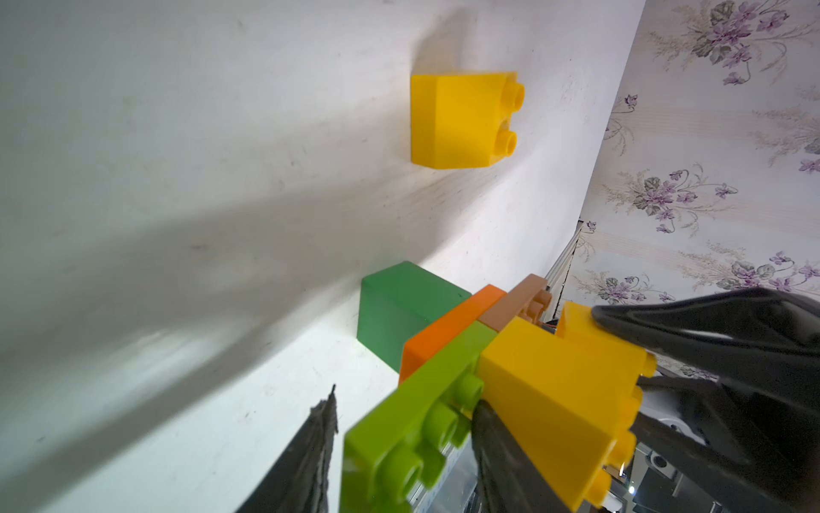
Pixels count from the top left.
* **distance from camera to the lime plate near <412, 426>:** 7.2 cm.
* **sideways offset of the lime plate near <412, 426> from fingertips:** Right 0.2 cm.
